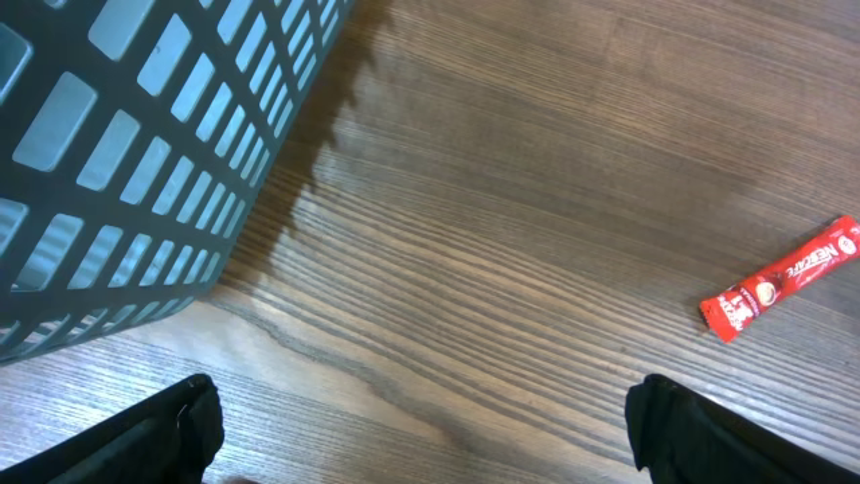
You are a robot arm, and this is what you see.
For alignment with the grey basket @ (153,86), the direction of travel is left.
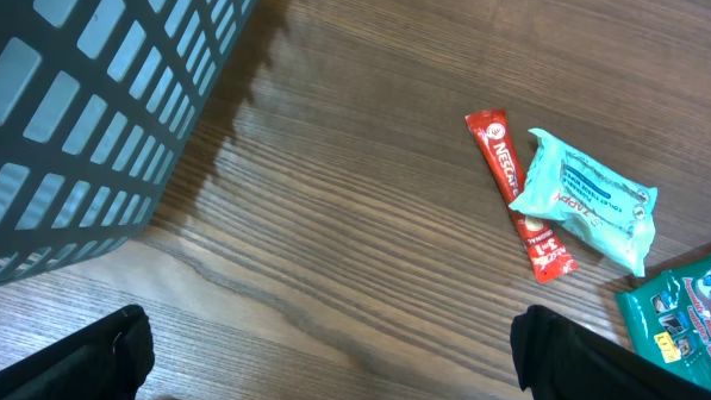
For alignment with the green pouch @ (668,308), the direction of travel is right.
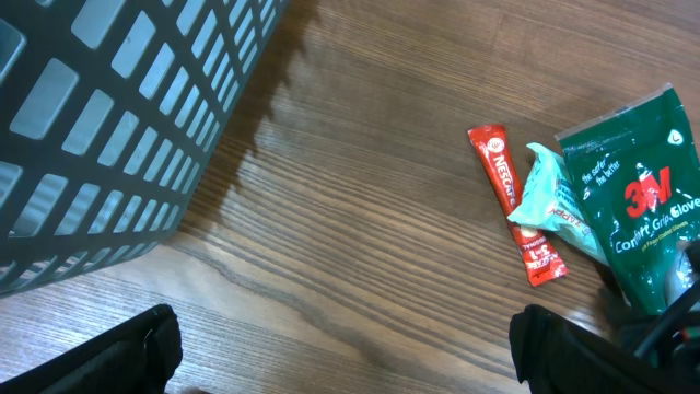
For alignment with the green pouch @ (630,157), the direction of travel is right.
